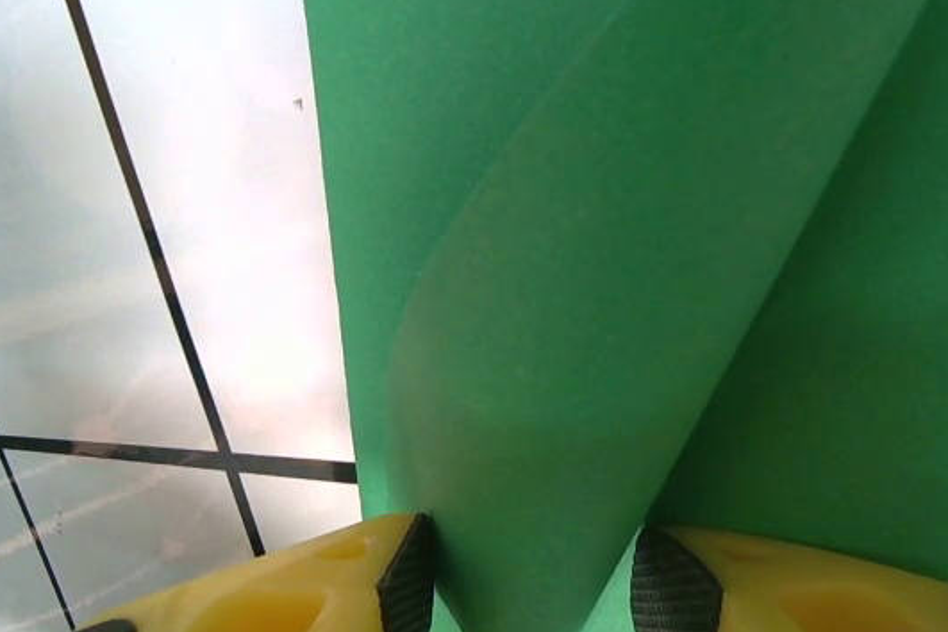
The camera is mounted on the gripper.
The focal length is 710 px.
Prompt: Vertical misalignment, gripper frame, to the paper @ (681, 207): how much and which way?
1. 49 millimeters down
2. 49 millimeters up
Response: 2. 49 millimeters up

Prompt: Sideways adjustment for the paper @ (681, 207)?
Response: 12 millimeters to the right

